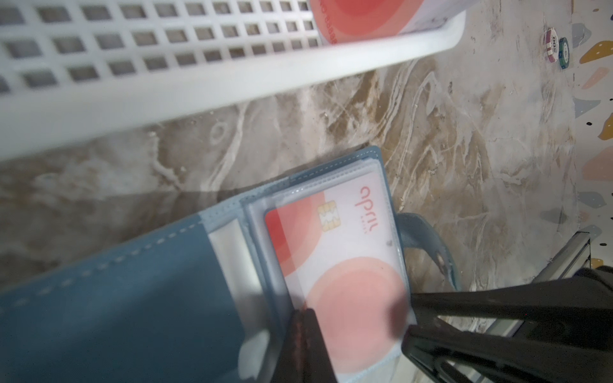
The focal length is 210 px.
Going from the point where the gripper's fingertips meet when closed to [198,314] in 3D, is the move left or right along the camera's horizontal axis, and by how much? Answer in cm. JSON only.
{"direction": "left", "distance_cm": 3.2}

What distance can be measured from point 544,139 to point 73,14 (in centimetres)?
42.9

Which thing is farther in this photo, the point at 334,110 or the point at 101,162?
the point at 334,110

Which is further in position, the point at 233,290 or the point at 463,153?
the point at 463,153

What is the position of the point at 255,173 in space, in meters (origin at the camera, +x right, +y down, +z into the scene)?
(-0.020, -0.011, 0.090)

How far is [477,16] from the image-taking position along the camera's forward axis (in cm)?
18.4

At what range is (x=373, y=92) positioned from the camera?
12.4cm

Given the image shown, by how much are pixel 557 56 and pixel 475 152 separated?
254 millimetres

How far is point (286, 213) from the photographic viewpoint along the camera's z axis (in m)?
0.088

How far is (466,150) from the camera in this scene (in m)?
0.177

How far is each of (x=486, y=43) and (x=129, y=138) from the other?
0.277 meters

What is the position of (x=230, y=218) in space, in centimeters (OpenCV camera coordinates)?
(-2.7, 0.6, 7.8)

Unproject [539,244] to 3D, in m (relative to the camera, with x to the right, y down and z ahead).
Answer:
(0.298, 0.050, 0.270)

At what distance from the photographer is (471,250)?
7.16 inches

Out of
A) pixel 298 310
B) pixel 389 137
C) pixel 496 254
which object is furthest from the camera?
pixel 496 254

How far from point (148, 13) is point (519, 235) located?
347mm

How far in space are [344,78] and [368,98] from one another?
0.72 inches

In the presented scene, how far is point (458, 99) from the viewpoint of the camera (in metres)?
0.170

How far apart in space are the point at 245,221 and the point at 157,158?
0.118 ft

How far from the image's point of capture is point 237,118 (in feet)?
0.284

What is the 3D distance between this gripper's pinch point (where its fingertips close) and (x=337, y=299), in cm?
1.9

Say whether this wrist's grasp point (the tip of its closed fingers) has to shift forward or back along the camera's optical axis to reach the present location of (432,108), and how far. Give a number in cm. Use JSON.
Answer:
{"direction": "forward", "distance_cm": 5.8}

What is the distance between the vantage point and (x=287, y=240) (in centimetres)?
8.9

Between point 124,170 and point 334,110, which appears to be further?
point 334,110

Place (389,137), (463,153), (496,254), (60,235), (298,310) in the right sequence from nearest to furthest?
(60,235) → (298,310) → (389,137) → (463,153) → (496,254)

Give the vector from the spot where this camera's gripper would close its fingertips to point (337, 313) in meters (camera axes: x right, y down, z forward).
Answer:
(0.017, -0.003, 0.005)

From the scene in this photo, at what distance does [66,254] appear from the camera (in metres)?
0.063
